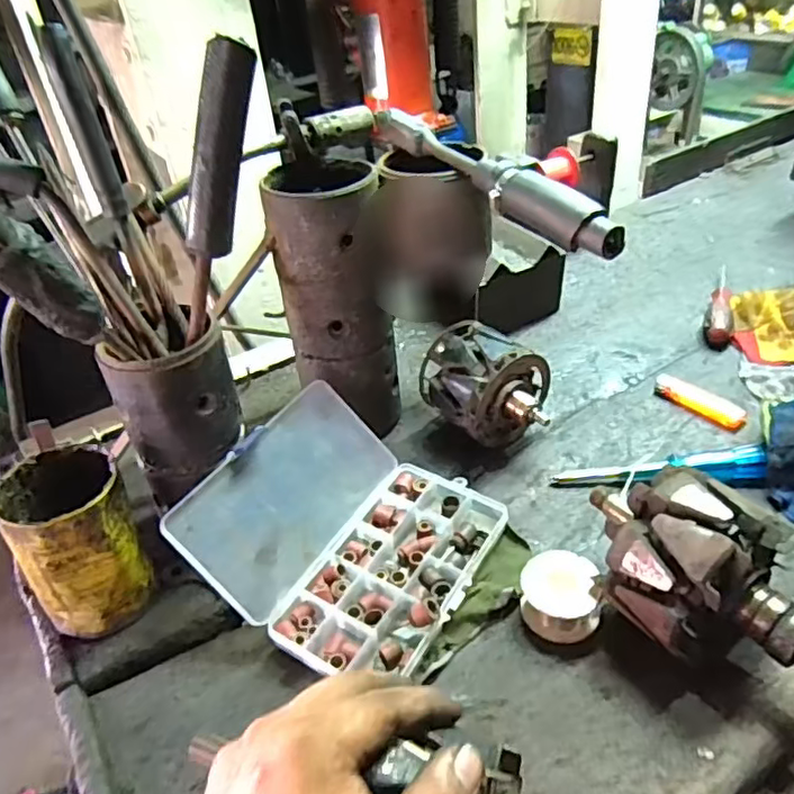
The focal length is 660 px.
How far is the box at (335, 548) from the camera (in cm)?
46.6
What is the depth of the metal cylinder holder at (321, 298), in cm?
55.0
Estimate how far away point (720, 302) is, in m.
0.701
